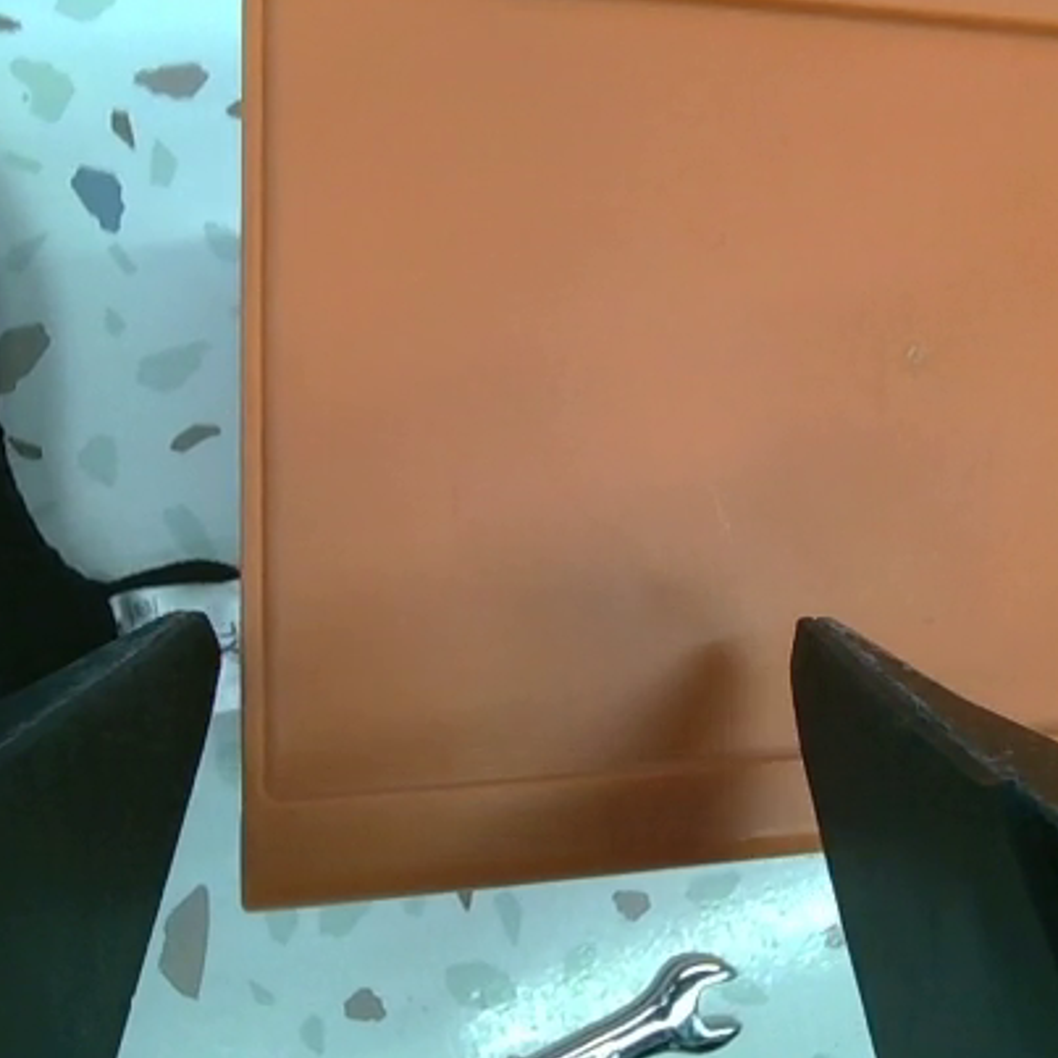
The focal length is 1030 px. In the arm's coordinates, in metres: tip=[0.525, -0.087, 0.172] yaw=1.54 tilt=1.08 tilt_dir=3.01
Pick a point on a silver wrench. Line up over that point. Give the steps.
Silver wrench: pixel (660, 1022)
Spot straight below the gripper: (494, 640)
Gap right in the picture ≈ 0.069 m
Gap up in the picture ≈ -0.097 m
Picture right, in the arm's axes = (cos(yaw), sin(yaw)) = (cos(1.54), sin(1.54)) = (0.031, 1.000)
Picture up, in the arm's axes = (-sin(yaw), cos(yaw)) = (-1.000, 0.031)
Move = gap right * picture right + gap up * picture up = 0.069 * (0.031, 1.000) + (-0.097) * (-1.000, 0.031) = (0.099, 0.066) m
Goal = tip + move = (0.525, -0.087) + (0.099, 0.066) = (0.624, -0.021) m
Length of the move = sqrt(0.099^2 + 0.066^2) = 0.119 m
Lined up before the move (within 0.02 m)? 0.119 >= 0.02, so no
